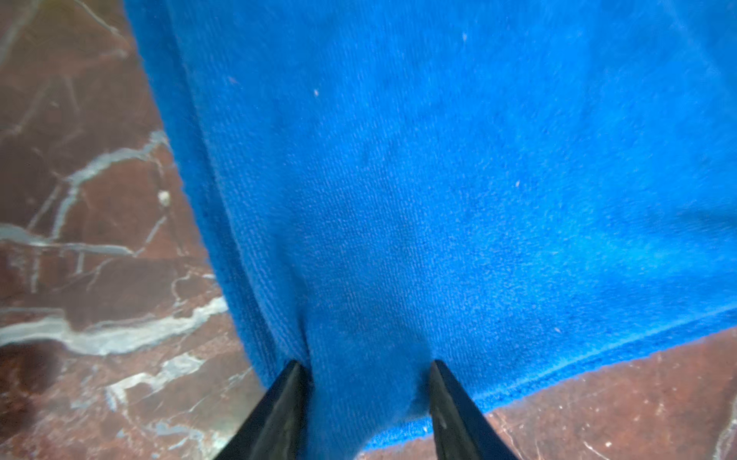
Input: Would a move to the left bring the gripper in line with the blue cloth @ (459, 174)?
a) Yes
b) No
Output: b) No
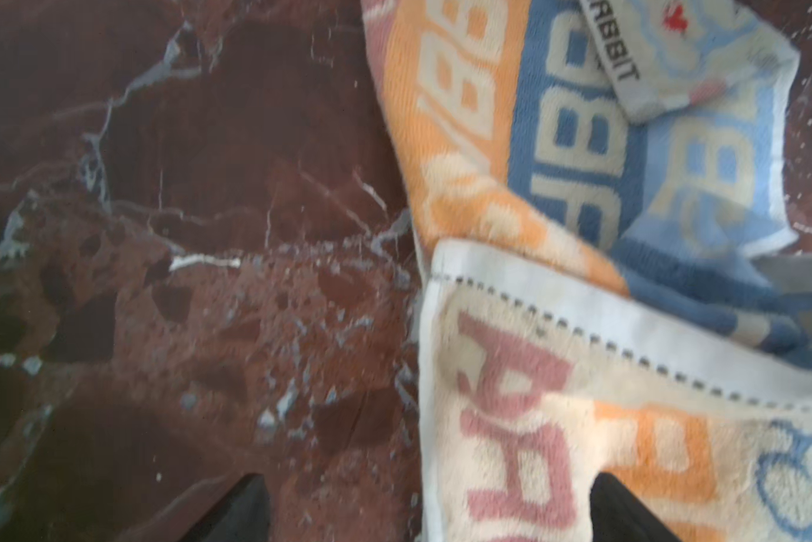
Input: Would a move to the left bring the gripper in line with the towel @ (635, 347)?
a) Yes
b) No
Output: b) No
